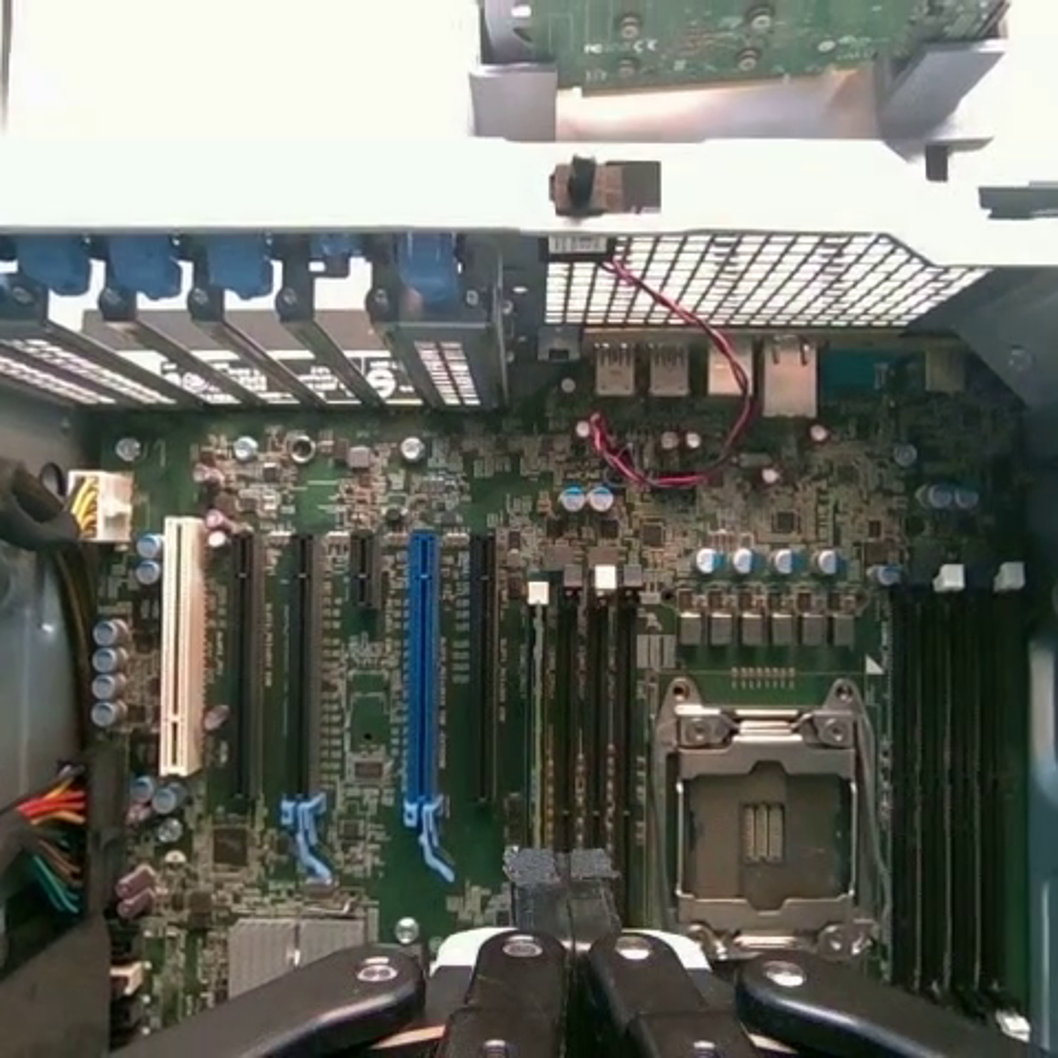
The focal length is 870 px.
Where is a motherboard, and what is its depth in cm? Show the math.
Position in the image: (415, 649)
Opposite edges: (103, 699), (957, 654)
Size in the image = sqrt((957 - 103)^2 + (699 - 654)^2) = 855 px
Physical size ≈ 29.4 cm
Depth = focal length * physical size / size in the image = 870 * 29.4 / 855 = 29.9 cm
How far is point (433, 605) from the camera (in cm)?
29.3
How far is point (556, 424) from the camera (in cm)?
30.3
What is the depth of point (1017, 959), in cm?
29.1
